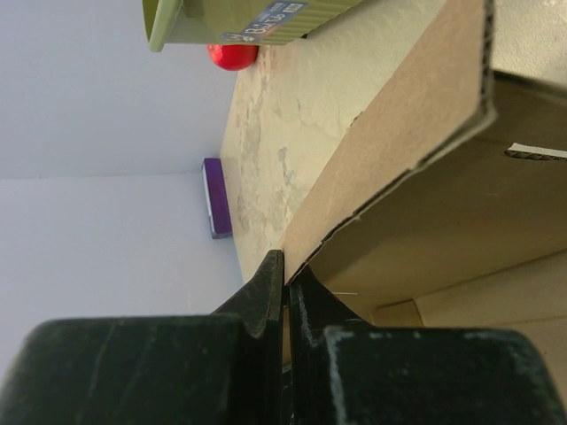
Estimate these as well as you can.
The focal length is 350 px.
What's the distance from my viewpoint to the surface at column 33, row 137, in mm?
approx. 651 millimetres

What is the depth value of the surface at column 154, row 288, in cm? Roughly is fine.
approx. 73 centimetres

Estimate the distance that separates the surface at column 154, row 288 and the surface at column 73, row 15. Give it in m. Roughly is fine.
approx. 0.50 metres

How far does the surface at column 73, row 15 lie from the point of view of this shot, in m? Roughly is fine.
approx. 0.49 metres

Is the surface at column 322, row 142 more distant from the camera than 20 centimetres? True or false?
true

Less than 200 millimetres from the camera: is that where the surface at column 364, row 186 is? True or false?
true

